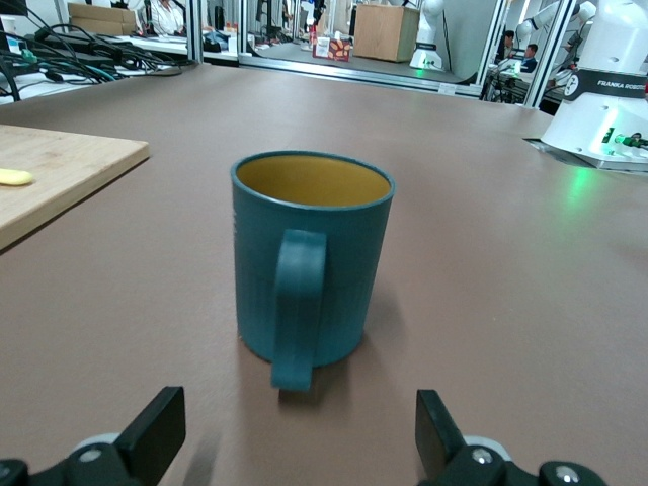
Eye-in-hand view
| the cup at 311,269 offset from gripper (L/R) (meters; use signs: + is left) | -0.004 |
| gripper-frame up/down to the cup at 311,269 (meters; positive means down) | -0.054 |
